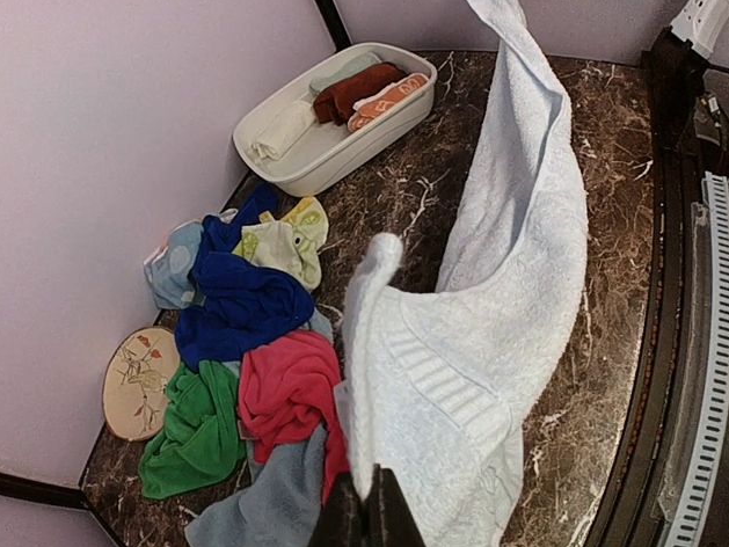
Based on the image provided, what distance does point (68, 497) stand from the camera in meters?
0.499

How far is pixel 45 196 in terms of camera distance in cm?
44.4

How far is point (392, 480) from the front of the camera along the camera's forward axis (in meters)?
0.082

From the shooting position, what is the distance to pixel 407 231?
1.816ft

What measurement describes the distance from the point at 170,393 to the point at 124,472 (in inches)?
7.77

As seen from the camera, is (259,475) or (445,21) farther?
(445,21)

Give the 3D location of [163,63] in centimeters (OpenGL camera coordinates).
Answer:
(-34.1, 36.1, -55.5)

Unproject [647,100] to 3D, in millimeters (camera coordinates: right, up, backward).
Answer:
(495, 301, -527)

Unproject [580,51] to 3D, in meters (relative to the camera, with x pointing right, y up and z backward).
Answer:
(0.464, 0.474, -0.674)

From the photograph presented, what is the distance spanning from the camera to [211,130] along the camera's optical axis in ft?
2.248

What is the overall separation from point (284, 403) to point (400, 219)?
0.997 ft

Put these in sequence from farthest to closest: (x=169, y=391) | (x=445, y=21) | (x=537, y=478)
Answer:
(x=445, y=21) → (x=169, y=391) → (x=537, y=478)

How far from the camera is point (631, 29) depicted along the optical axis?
56.4 cm

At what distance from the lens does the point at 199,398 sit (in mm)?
473

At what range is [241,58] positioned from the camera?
694mm

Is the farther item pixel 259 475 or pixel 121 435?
pixel 121 435

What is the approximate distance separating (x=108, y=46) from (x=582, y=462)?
2.751 ft

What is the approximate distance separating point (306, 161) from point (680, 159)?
0.632 meters

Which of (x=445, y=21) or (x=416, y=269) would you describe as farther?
(x=445, y=21)

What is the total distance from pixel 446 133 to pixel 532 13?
0.373 metres

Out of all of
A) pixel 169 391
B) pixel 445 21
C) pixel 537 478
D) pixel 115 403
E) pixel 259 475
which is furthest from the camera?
pixel 445 21

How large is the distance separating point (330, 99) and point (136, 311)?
0.519 metres

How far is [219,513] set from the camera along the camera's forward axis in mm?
400
